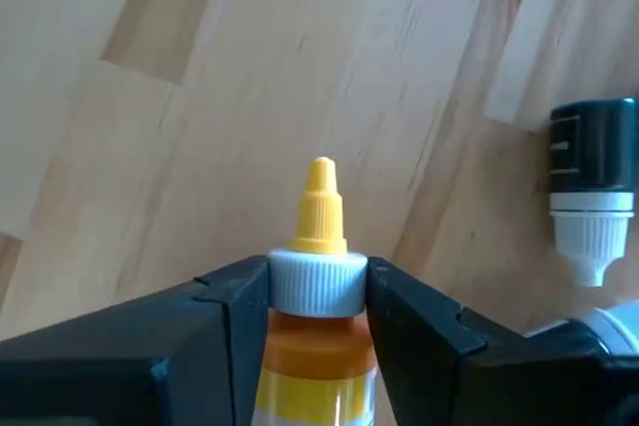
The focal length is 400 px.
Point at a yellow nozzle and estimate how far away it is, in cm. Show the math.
Pixel: (320, 222)
Edges: (318, 158), (318, 252)
Span in pixels = 252 - 158 = 94 px
Actual span ≈ 2.5 cm
Distance = focal length × actual span / span in pixels = 400 × 2.5 / 94 = 10.6 cm
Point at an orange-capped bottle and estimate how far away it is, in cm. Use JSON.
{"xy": [318, 374], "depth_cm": 9.3}
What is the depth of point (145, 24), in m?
0.14
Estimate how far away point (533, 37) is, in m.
0.12
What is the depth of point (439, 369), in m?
0.07
